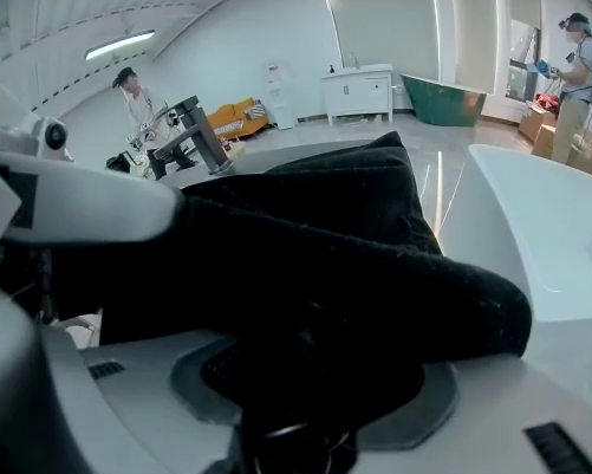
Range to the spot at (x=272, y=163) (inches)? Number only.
13.7
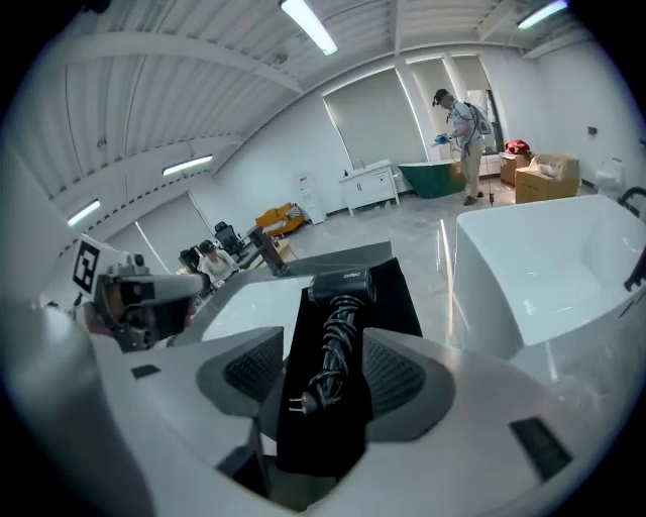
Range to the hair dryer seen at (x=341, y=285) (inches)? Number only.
9.9
